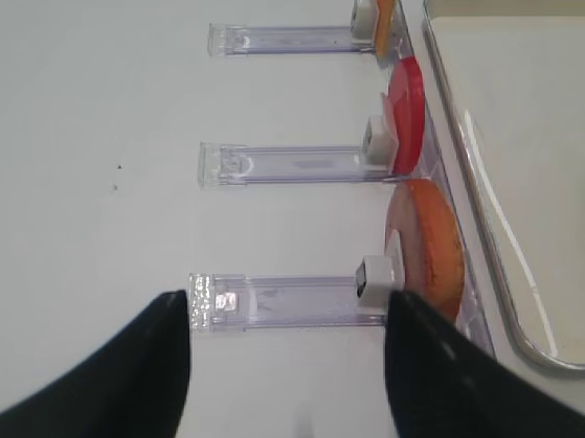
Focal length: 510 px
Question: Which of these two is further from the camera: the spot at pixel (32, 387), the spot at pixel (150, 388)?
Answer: The farther one is the spot at pixel (32, 387).

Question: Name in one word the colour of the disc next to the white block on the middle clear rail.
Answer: Red

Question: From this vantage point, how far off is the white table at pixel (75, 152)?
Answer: It's about 40.1 centimetres away.

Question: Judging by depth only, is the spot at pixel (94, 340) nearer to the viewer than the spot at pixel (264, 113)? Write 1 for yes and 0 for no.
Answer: 1

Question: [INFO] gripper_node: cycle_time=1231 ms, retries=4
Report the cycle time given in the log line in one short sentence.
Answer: The cycle time is 1231 ms.

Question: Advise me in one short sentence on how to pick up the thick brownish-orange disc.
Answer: Grip the white block attached to it and lift gently, keeping clear of the plastic rail.

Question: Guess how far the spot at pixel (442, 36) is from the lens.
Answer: The depth is 48.6 centimetres.

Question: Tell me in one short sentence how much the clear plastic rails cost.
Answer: I can't tell the price of the rails from a photo.

